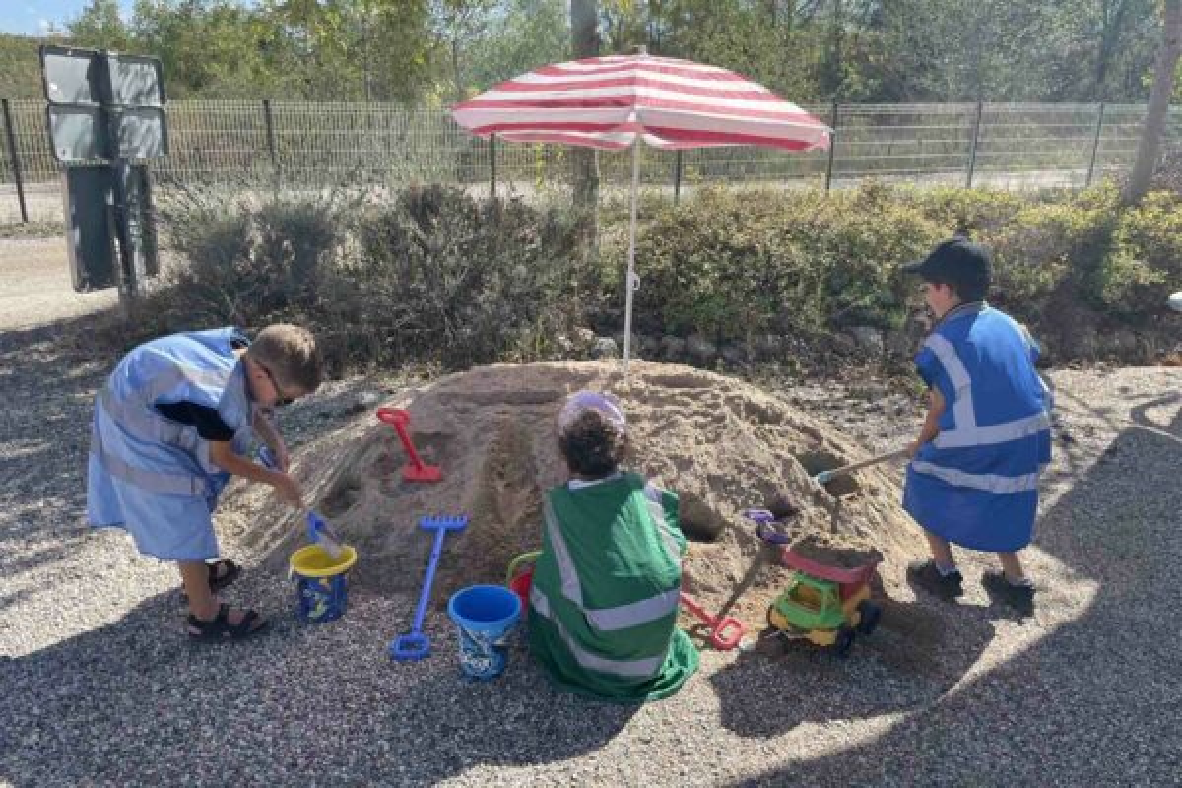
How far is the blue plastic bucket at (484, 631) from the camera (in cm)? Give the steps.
Endpoints: (484, 584), (484, 680)
Real size ≈ 32.9 cm
Size in the image = 680 - 584 = 96 px
Focal length ≈ 910 px
Depth = focal length × real size / size in the image = 910 × 32.9 / 96 = 311.9 cm
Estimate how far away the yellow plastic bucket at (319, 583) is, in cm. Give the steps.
Endpoints: (315, 543), (315, 622)
Real size ≈ 30.2 cm
Size in the image = 622 - 543 = 79 px
Depth = focal length × real size / size in the image = 910 × 30.2 / 79 = 347.9 cm
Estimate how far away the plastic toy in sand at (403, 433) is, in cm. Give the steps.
Endpoints: (385, 406), (428, 482)
Real size ≈ 38.6 cm
Size in the image = √((428 - 385)² + (482 - 406)²) = 87 px
Depth = focal length × real size / size in the image = 910 × 38.6 / 87 = 403.7 cm
